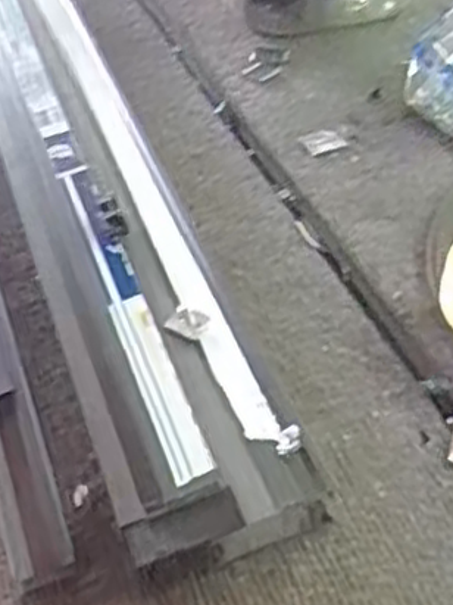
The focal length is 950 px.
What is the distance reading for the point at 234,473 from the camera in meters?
0.424

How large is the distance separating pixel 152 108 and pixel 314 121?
0.404 feet

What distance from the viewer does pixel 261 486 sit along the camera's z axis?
41.8 centimetres

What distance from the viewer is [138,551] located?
401 millimetres

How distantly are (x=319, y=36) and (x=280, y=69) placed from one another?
2.43 inches

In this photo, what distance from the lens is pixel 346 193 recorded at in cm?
59.3

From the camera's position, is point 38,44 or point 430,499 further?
point 38,44

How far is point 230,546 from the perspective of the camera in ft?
1.351

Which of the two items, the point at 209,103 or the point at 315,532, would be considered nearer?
the point at 315,532

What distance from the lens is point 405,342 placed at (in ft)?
1.642

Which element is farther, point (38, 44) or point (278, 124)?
point (38, 44)

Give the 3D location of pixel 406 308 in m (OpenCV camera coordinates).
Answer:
(0.097, 0.003, 0.517)

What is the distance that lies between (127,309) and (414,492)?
0.556 ft

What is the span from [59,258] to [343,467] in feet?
0.678

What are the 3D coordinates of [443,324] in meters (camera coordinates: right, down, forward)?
(0.113, 0.011, 0.500)

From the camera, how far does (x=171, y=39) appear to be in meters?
0.760

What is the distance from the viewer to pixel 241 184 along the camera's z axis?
24.01 inches

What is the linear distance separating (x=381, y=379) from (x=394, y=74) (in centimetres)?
28.9

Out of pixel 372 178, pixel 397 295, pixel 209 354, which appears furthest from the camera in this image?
pixel 372 178

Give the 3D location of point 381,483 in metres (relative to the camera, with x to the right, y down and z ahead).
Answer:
(0.070, 0.080, 0.441)

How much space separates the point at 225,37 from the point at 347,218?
9.65 inches

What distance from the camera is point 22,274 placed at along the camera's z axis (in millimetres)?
557

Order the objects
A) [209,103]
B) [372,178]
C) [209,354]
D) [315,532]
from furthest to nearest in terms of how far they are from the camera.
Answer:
[209,103], [372,178], [209,354], [315,532]
